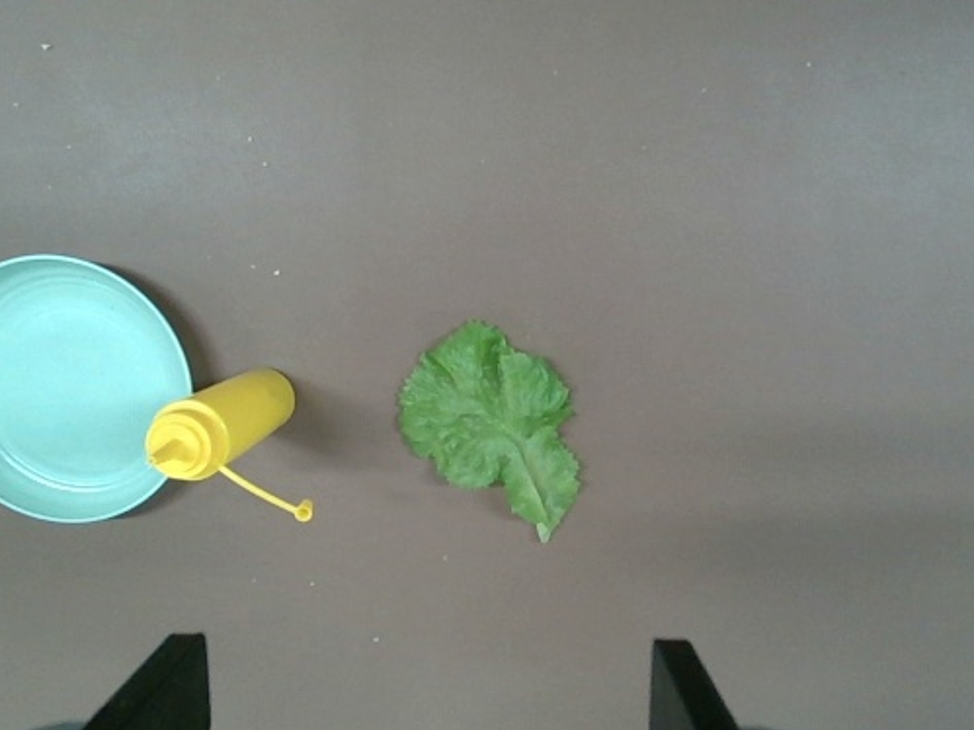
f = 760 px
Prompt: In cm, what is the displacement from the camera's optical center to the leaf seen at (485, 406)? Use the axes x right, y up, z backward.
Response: (-0.1, -1.8, -55.0)

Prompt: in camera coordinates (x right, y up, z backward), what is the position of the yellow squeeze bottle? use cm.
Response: (-15.5, -2.6, -41.5)

